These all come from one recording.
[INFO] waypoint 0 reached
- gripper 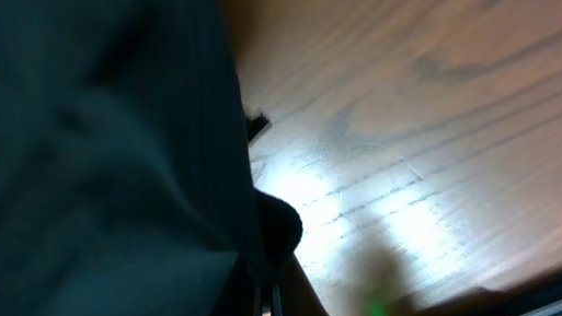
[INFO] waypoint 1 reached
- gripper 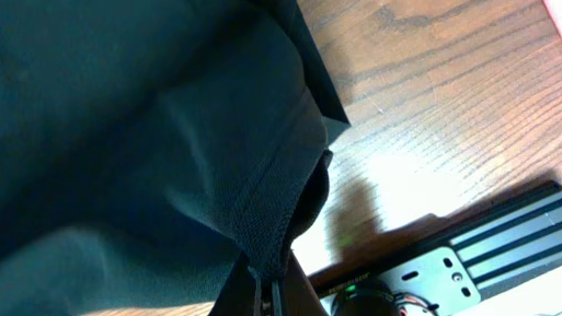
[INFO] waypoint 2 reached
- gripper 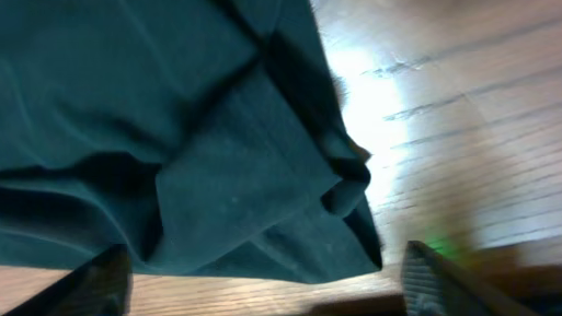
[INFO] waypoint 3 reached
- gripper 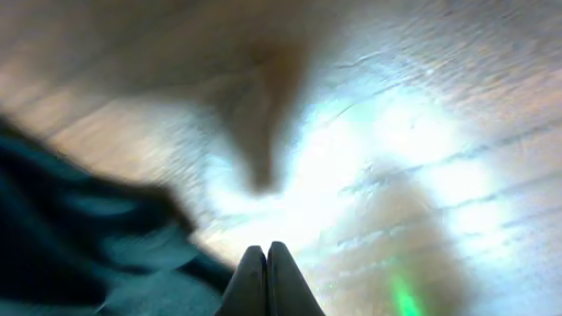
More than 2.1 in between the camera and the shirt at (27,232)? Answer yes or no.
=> Yes.
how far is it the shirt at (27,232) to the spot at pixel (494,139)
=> Around 5.5 in.
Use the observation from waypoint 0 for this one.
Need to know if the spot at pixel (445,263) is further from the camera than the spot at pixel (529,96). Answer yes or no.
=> Yes.
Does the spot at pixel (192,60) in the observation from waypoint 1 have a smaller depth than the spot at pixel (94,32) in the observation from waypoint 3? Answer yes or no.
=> No.
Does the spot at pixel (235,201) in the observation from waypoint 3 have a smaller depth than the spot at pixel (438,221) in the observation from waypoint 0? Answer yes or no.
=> Yes.
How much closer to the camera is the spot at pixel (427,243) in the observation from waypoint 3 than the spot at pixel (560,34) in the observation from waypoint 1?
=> 6.1 in.
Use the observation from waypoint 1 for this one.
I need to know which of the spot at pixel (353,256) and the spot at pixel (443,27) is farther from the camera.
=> The spot at pixel (353,256).
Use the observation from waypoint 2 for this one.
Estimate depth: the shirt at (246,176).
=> Around 6.2 in.
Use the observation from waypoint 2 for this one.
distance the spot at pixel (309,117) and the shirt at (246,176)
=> Around 1.5 in.
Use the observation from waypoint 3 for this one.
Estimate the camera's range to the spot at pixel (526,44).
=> Around 3.2 in.
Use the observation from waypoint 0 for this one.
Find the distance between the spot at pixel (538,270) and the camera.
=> Around 11.3 in.
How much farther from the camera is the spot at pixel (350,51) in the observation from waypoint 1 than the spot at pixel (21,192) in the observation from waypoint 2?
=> 2.8 in.
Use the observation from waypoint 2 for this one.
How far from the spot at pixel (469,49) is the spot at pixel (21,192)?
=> Around 10.9 in.
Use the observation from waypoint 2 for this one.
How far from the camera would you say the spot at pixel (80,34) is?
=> Around 6.5 in.
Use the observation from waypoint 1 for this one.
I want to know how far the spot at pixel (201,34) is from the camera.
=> Around 11.4 in.
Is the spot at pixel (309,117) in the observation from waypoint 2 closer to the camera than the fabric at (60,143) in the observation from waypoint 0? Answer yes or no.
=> Yes.
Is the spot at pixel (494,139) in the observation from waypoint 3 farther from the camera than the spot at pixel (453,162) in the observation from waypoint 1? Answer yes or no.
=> No.
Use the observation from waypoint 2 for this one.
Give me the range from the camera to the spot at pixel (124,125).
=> Around 7.5 in.
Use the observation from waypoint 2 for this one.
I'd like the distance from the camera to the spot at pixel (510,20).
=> Around 5.3 in.
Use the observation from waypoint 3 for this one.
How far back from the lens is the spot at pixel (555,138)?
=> Around 3.9 in.
